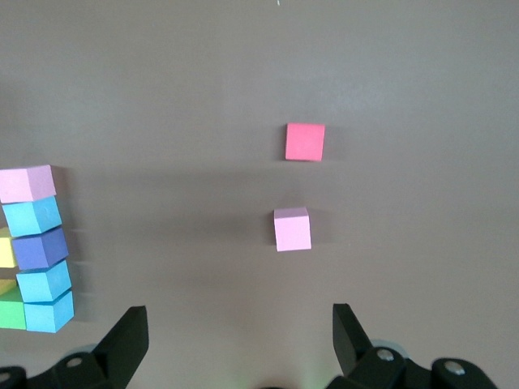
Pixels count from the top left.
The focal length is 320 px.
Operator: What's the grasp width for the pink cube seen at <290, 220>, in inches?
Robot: 2.3 in.
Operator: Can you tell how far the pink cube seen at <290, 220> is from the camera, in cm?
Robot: 54.3 cm.
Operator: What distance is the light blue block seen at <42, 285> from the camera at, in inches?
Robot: 23.5 in.
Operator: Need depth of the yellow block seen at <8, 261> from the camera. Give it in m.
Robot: 0.591 m.
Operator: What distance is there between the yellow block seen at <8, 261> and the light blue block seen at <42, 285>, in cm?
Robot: 7.8 cm.
